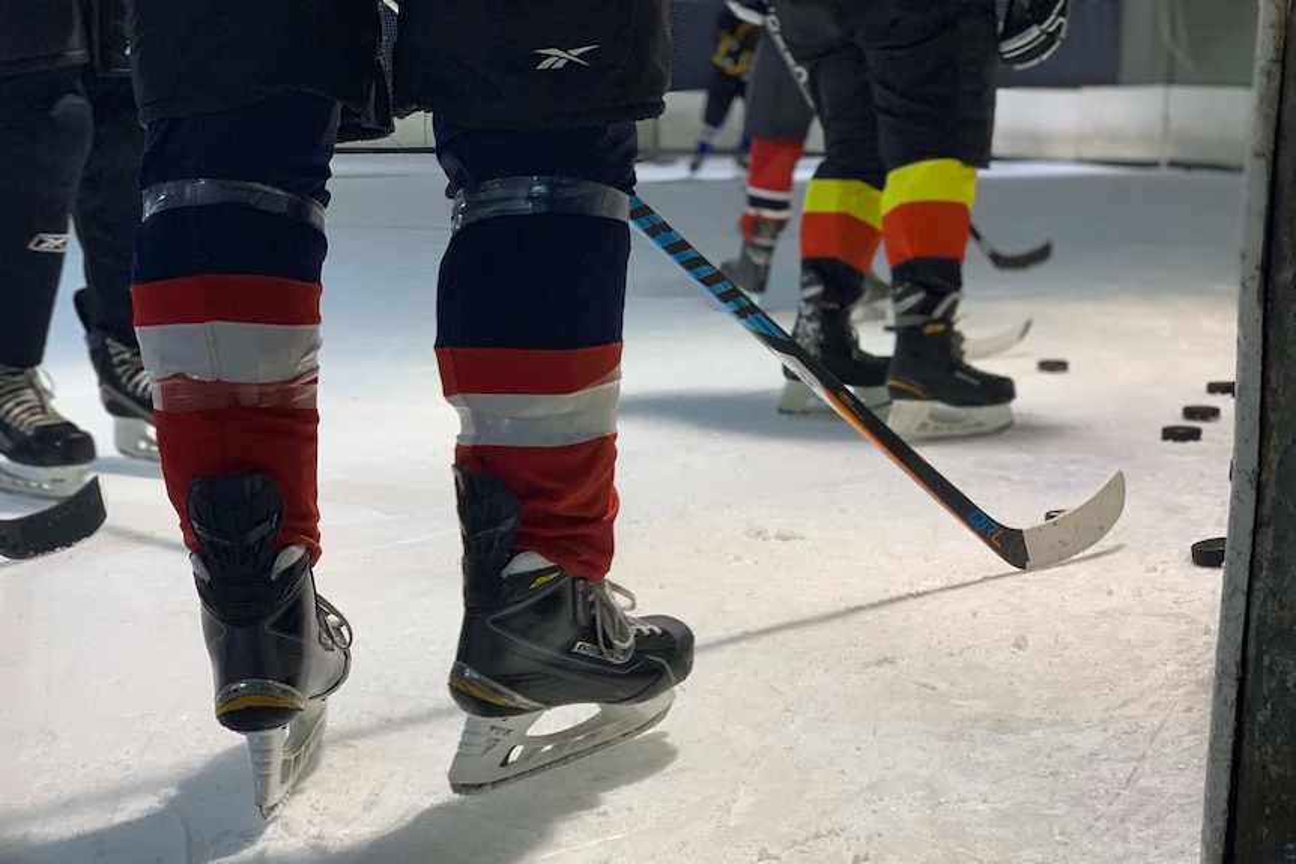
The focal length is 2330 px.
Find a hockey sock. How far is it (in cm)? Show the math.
Location: (236, 296)
Endpoints: (196, 549), (236, 111)
Size in pixels = √((236 - 196)² + (549 - 111)²) = 440 px
True size ≈ 41.1 cm
Distance = focal length × true size / size in pixels = 2330 × 41.1 / 440 = 217.6 cm
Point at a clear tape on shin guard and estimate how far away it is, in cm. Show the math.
Location: (232, 197)
Endpoints: (145, 191), (324, 208)
Size in pixels = √((324 - 145)² + (208 - 191)²) = 180 px
True size ≈ 16.8 cm
Distance = focal length × true size / size in pixels = 2330 × 16.8 / 180 = 217.5 cm
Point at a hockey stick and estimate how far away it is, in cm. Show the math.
Location: (874, 430)
Endpoints: (630, 218), (1077, 552)
Size in pixels = √((1077 - 630)² + (552 - 218)²) = 558 px
True size ≈ 71.6 cm
Distance = focal length × true size / size in pixels = 2330 × 71.6 / 558 = 299.0 cm
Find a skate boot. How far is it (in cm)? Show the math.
Location: (265, 628)
Endpoints: (232, 478), (295, 782)
Size in pixels = √((295 - 232)² + (782 - 478)²) = 310 px
True size ≈ 29.1 cm
Distance = focal length × true size / size in pixels = 2330 × 29.1 / 310 = 218.7 cm
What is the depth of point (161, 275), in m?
2.179
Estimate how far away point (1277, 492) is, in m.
1.849
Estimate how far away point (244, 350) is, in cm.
218.5
